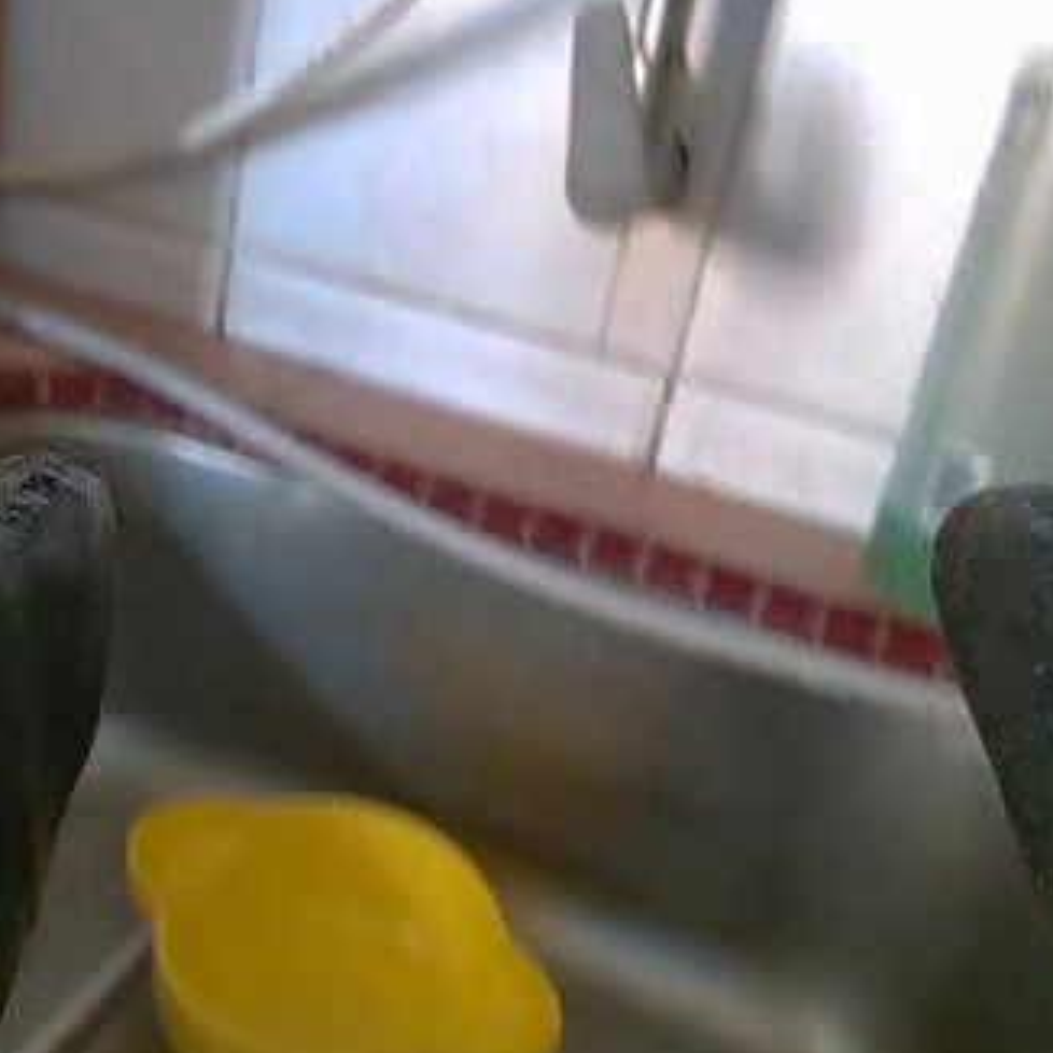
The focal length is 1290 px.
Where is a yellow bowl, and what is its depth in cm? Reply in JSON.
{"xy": [327, 970], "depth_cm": 40.2}
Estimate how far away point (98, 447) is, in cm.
47.6
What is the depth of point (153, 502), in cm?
47.5
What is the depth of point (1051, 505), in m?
0.089
